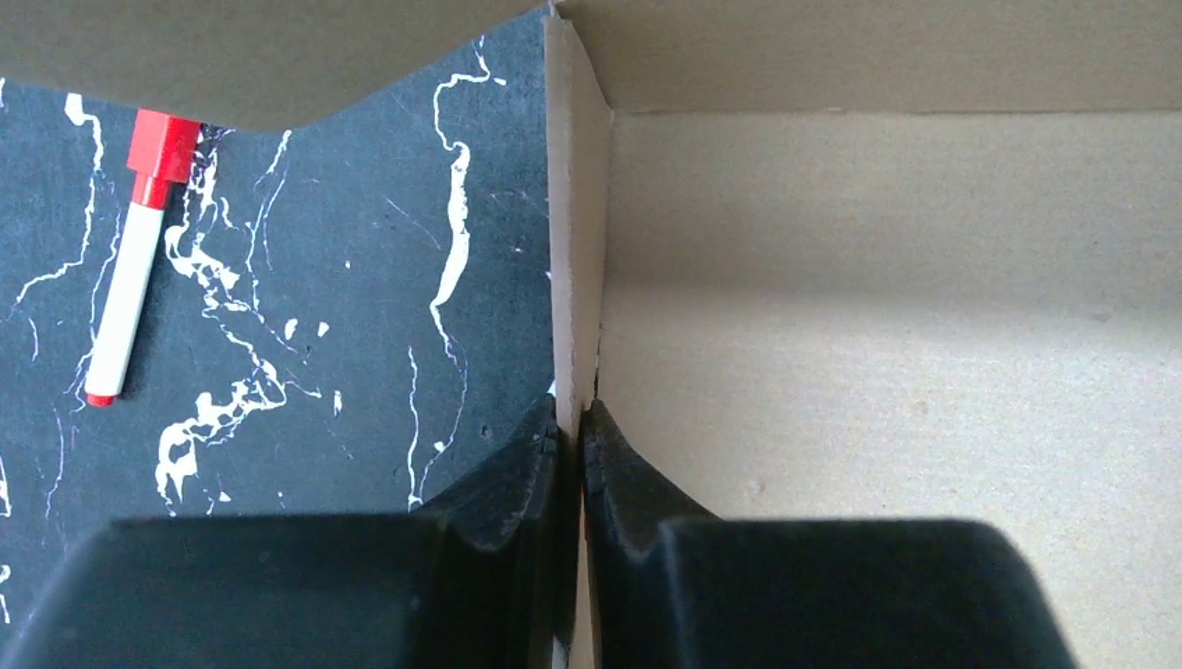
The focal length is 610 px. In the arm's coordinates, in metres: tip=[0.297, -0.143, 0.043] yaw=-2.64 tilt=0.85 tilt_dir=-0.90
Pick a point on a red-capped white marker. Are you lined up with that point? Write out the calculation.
Red-capped white marker: pixel (133, 251)
Where the gripper would land if lowered vertically: (589, 397)
Offset right in the image: about -0.151 m
Offset up in the image: about 0.044 m
Image right, in the arm's axes = (cos(yaw), sin(yaw)) = (cos(-2.64), sin(-2.64)) = (-0.877, -0.481)
Image up, in the arm's axes = (-sin(yaw), cos(yaw)) = (0.481, -0.877)
Move = offset right * image right + offset up * image up = -0.151 * (-0.877, -0.481) + 0.044 * (0.481, -0.877) = (0.154, 0.034) m
Target = tip + move = (0.297, -0.143) + (0.154, 0.034) = (0.451, -0.109) m
Distance to move = sqrt(0.154^2 + 0.034^2) = 0.158 m
Lined up (within 0.02 m)? 0.158 >= 0.02, so no
